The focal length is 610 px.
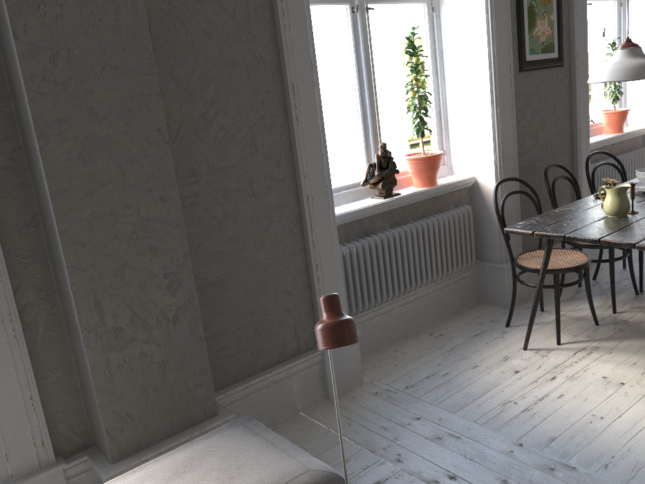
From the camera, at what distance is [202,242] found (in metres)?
2.72

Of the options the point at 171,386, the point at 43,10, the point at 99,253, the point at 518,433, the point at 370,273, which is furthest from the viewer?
the point at 370,273

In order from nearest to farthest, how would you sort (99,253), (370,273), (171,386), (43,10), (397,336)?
(43,10) → (99,253) → (171,386) → (370,273) → (397,336)

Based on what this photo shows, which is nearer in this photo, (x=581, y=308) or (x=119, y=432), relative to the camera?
(x=119, y=432)

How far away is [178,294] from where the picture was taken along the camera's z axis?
246cm

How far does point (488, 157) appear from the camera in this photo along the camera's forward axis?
395cm

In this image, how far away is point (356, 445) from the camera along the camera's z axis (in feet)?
9.17

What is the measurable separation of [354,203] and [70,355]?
1.81m

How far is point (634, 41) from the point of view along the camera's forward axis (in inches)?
214

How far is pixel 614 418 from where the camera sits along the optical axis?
8.95 feet

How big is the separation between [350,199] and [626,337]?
1.79 m

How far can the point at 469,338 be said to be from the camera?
12.3 ft

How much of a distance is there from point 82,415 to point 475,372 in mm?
1972

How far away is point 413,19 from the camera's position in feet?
28.7

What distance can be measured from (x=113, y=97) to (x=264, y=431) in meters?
1.30

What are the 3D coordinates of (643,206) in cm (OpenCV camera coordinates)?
(182, -20, 343)

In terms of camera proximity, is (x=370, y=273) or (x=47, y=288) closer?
(x=47, y=288)

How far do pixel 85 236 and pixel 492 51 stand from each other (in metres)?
2.71

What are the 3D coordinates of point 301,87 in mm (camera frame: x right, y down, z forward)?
(-99, -736, 2911)

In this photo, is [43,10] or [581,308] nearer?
[43,10]

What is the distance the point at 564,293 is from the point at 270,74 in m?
2.66

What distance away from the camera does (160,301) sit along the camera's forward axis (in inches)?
95.2

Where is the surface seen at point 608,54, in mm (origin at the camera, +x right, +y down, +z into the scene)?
(2479, -1626, 5221)
